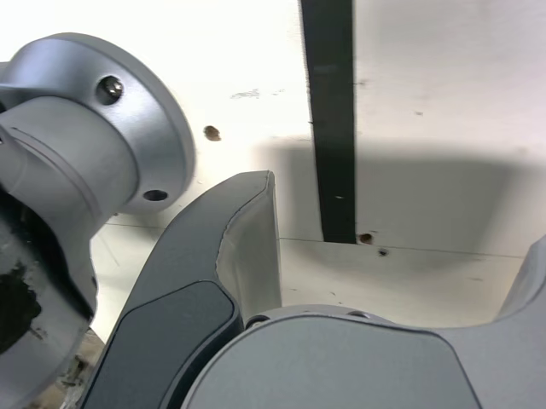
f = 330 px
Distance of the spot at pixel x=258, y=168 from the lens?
Around 17.9 centimetres
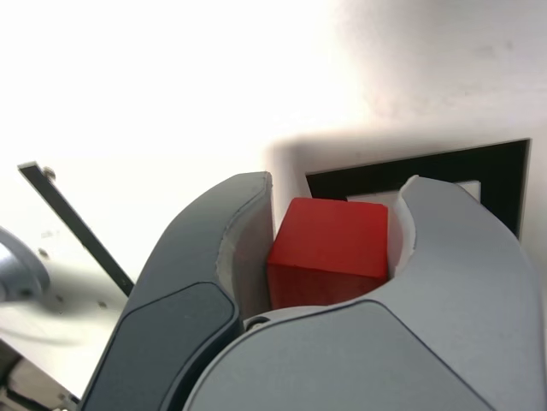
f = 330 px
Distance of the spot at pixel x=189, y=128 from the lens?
Around 17.3 centimetres
